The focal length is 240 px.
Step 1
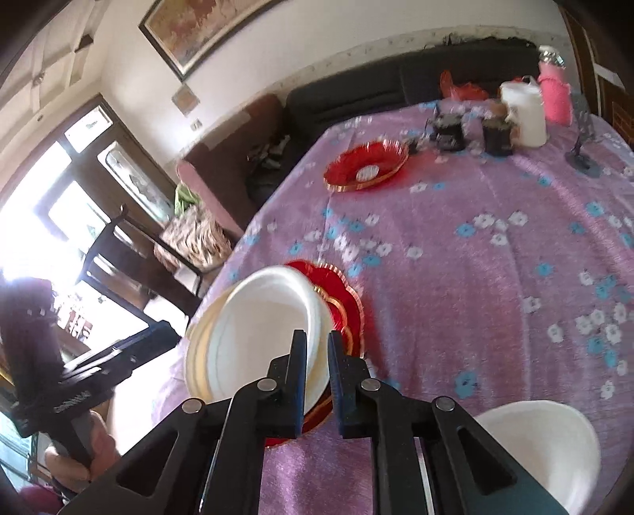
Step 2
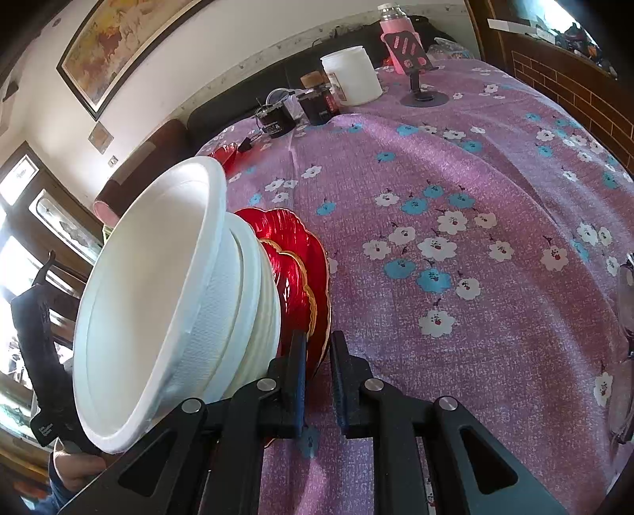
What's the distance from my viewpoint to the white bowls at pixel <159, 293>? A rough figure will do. 14 cm
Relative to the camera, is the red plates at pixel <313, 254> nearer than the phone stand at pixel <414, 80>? yes
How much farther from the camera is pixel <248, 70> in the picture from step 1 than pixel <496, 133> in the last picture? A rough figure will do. 120 cm
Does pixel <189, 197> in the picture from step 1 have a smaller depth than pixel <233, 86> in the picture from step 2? no
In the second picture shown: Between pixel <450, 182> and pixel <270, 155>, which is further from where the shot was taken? pixel <270, 155>
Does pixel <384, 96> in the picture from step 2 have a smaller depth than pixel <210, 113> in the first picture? yes
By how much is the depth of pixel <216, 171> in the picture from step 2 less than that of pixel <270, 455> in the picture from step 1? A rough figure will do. 10 cm
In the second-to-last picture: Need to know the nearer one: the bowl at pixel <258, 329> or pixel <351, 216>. the bowl at pixel <258, 329>
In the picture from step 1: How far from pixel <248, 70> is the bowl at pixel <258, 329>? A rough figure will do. 210 cm
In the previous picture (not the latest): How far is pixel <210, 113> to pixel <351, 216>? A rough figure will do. 235 cm
